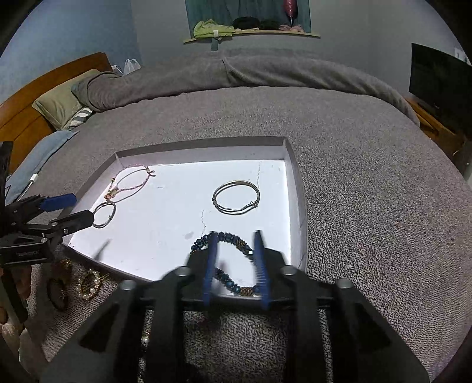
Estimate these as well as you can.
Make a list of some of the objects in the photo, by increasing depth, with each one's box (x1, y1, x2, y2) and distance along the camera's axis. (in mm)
dark metal ring bracelet: [212, 180, 260, 215]; 184 mm
gray blanket: [73, 51, 419, 126]; 783 mm

